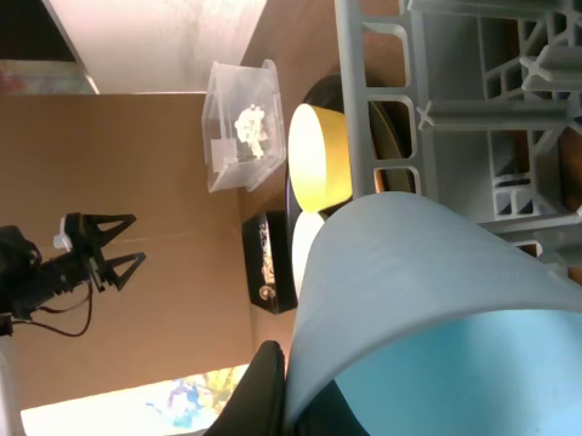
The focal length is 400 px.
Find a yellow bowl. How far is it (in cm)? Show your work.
Location: (319, 159)
Edges: (314, 107), (322, 208)
Size in the image = sqrt((322 - 314)^2 + (208 - 107)^2) = 101 px
True size ≈ 10.5 cm
Depth = focal length * true size / size in the image = 400 * 10.5 / 101 = 41.6 cm
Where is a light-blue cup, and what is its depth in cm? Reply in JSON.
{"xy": [464, 344], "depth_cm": 13.2}
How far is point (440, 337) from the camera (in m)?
0.134
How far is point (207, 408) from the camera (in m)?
2.505
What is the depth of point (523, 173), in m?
0.212
